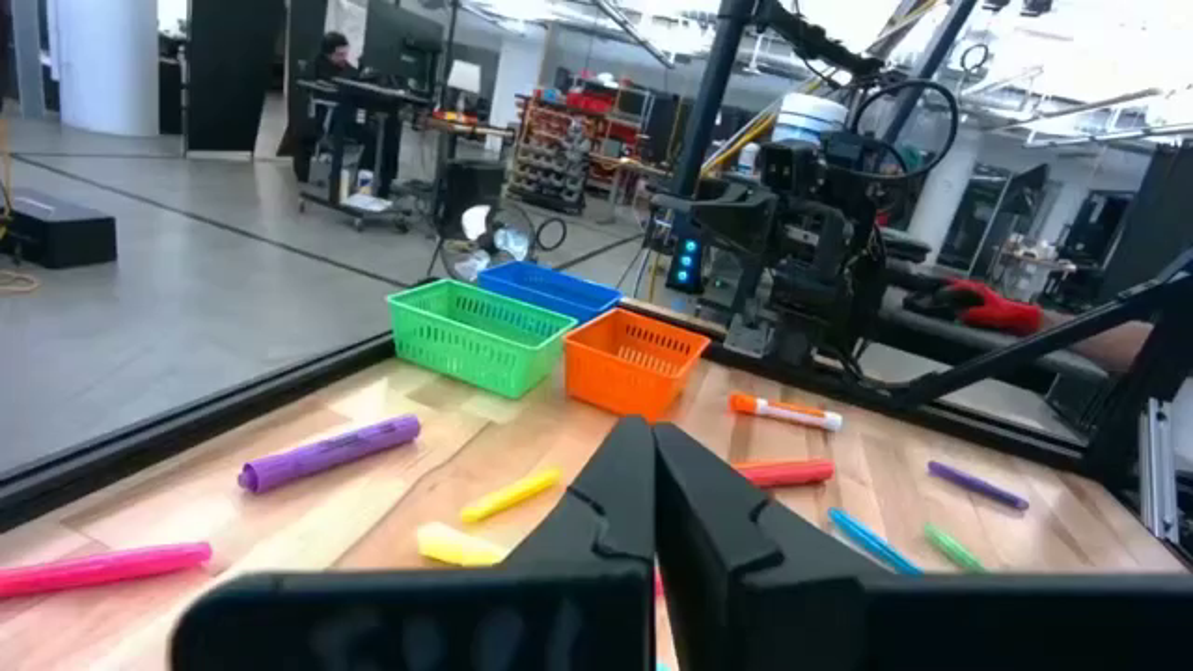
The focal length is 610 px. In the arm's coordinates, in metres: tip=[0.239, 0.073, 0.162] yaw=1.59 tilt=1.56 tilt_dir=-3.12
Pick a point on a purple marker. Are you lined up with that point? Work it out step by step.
Purple marker: pixel (267, 472)
Where the gripper would land if lowered vertically: below the image
Gap right in the image ≈ -0.143 m
Gap up in the image ≈ 0.146 m
Image right, in the arm's axes = (cos(yaw), sin(yaw)) = (cos(1.59), sin(1.59)) = (-0.019, 1.000)
Image up, in the arm's axes = (-sin(yaw), cos(yaw)) = (-1.000, -0.019)
Move = gap right × image right + gap up × image up = -0.143 × (-0.019, 1.000) + 0.146 × (-1.000, -0.019) = (-0.143, -0.146) m
New position = tip + move = (0.239, 0.073) + (-0.143, -0.146) = (0.096, -0.073) m
Length of the move = √((-0.143)² + (-0.146)²) = 0.204 m
Lined up (within 0.02 m)? 0.204 ≥ 0.02, so no
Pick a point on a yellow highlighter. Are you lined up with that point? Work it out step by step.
Yellow highlighter: pixel (515, 491)
Where the gripper would land if lowered vertically: below the image
Gap right in the image ≈ -0.027 m
Gap up in the image ≈ 0.172 m
Image right, in the arm's axes = (cos(yaw), sin(yaw)) = (cos(1.59), sin(1.59)) = (-0.019, 1.000)
Image up, in the arm's axes = (-sin(yaw), cos(yaw)) = (-1.000, -0.019)
Move = gap right × image right + gap up × image up = -0.027 × (-0.019, 1.000) + 0.172 × (-1.000, -0.019) = (-0.171, -0.030) m
New position = tip + move = (0.239, 0.073) + (-0.171, -0.030) = (0.068, 0.043) m
Length of the move = √((-0.171)² + (-0.030)²) = 0.174 m
Lined up (within 0.02 m)? 0.174 ≥ 0.02, so no
